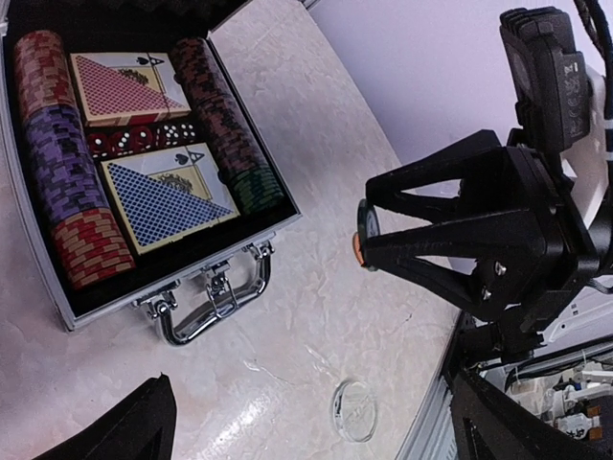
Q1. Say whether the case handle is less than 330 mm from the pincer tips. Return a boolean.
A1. True

